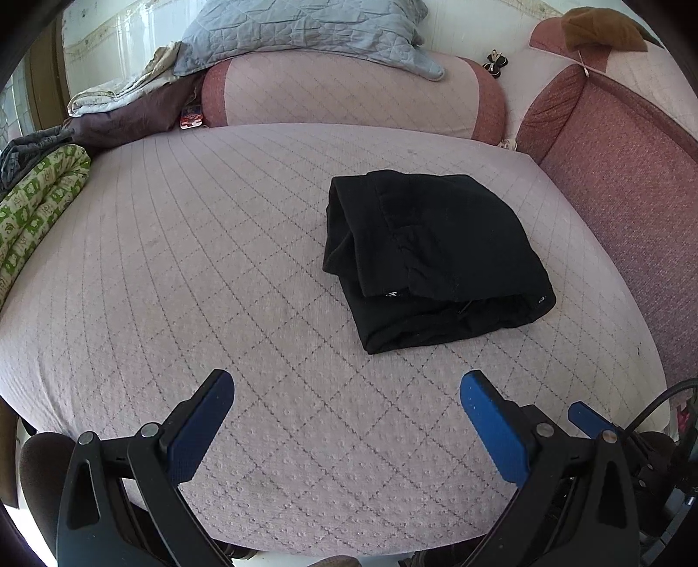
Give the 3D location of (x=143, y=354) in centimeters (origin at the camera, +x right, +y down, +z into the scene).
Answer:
(-18.4, 5.5, 18.9)

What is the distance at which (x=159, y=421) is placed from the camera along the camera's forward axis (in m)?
0.16

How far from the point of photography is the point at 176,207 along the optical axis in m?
0.31

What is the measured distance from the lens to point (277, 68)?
45.9 centimetres

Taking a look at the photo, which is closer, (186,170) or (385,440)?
(385,440)

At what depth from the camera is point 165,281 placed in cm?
23.9

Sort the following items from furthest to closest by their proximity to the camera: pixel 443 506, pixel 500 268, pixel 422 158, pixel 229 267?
pixel 422 158
pixel 229 267
pixel 500 268
pixel 443 506

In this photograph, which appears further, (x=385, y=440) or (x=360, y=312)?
(x=360, y=312)

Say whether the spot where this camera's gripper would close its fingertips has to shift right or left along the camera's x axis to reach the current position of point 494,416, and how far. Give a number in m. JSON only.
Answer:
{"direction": "right", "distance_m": 0.051}

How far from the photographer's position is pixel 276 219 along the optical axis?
30.4 cm

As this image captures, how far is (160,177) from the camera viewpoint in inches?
14.39

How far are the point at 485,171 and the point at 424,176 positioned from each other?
279 mm

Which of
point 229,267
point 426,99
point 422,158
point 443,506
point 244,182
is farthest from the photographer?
point 426,99

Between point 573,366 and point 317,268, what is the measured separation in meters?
0.29

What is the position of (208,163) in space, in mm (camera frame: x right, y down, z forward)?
(-243, -229, 390)

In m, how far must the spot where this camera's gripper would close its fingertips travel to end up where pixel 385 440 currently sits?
0.08

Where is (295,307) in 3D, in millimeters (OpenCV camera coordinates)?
(-45, 12, 232)

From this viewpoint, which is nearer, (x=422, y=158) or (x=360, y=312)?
(x=360, y=312)

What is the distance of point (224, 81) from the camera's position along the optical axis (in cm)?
46.8

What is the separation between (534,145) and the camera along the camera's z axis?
53.9 centimetres

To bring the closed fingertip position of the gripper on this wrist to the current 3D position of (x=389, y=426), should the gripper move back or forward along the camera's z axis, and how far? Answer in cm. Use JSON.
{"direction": "forward", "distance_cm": 4.5}

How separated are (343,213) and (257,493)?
24.8 centimetres

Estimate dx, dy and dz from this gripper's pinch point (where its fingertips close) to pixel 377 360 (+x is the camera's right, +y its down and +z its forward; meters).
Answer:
(0.024, 0.017, 0.076)

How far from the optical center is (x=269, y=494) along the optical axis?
0.14m

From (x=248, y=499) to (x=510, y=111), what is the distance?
35.92 inches

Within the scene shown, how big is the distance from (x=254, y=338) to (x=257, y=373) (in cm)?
3.1

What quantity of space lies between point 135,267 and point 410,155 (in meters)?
0.47
